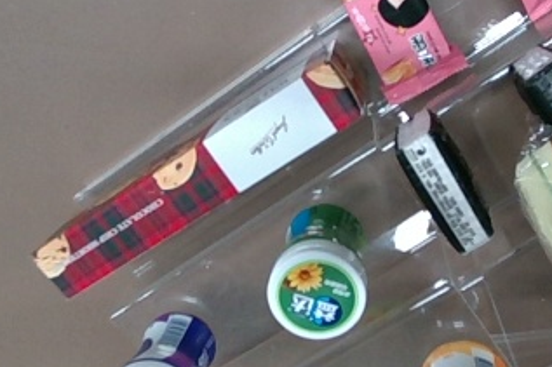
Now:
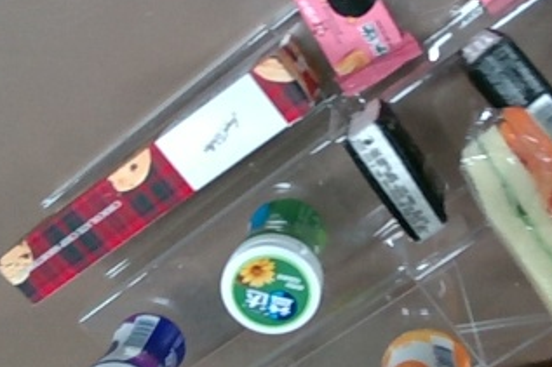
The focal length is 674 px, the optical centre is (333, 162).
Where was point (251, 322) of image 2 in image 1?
[295, 326]
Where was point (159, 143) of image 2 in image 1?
[206, 143]
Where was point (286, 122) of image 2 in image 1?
[335, 129]
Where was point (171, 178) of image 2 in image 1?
[216, 178]
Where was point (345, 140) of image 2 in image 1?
[395, 148]
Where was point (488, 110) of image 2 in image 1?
[541, 126]
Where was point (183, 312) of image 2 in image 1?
[214, 313]
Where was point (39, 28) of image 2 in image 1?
[81, 22]
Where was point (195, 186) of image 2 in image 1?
[240, 188]
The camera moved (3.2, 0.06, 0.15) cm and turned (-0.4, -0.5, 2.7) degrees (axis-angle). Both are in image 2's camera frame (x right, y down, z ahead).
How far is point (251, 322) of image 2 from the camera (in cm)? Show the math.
Same point in image 1: (295, 326)
Lens distortion: small
Without the rotation = (295, 326) rotated by (0.4, 0.5, -2.7) degrees = (309, 322)
Parallax in x = 309 − 251 = 58 px
Pixels from centre = 309 − 333 = -24 px
Depth = (focal length × move right − pixels from centre × move ahead) ÷ parallax = (674 × 3.2 − (-24) × 0.15) ÷ 58 = (2156.8 − (-3.6)) ÷ 58 = 2160.4 ÷ 58 = 37.2 cm
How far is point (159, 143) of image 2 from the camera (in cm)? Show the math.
Same point in image 1: (206, 143)
Lens distortion: small
Without the rotation = (206, 143) rotated by (0.4, 0.5, -2.7) degrees = (211, 144)
Parallax in x = 211 − 159 = 52 px
Pixels from centre = 211 − 333 = -122 px
Depth = (focal length × move right − pixels from centre × move ahead) ÷ parallax = (674 × 3.2 − (-122) × 0.15) ÷ 52 = (2156.8 − (-18.3)) ÷ 52 = 2175.1 ÷ 52 = 41.8 cm
